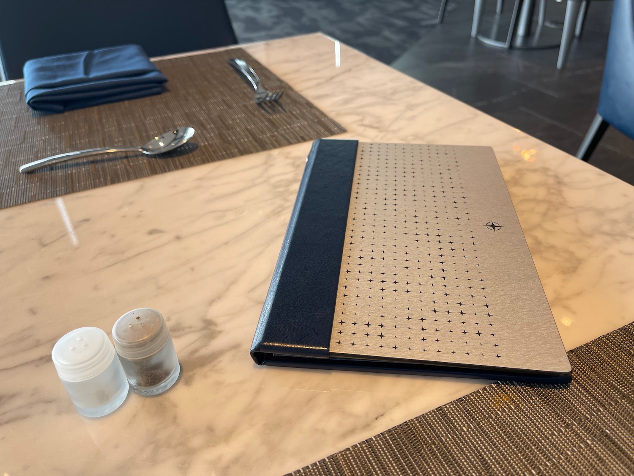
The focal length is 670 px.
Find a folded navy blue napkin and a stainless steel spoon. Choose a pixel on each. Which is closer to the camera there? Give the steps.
Folded navy blue napkin: pixel (90, 78), depth ≈ 89.1 cm
Stainless steel spoon: pixel (148, 148), depth ≈ 76.6 cm
Depths: 76.6 < 89.1
Closer to the camera: stainless steel spoon
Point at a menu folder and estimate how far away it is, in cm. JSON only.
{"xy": [426, 299], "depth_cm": 52.0}
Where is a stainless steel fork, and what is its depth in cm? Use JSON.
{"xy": [254, 82], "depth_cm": 92.7}
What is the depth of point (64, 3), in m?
1.16
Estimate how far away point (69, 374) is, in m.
0.46
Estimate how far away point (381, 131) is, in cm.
79.4
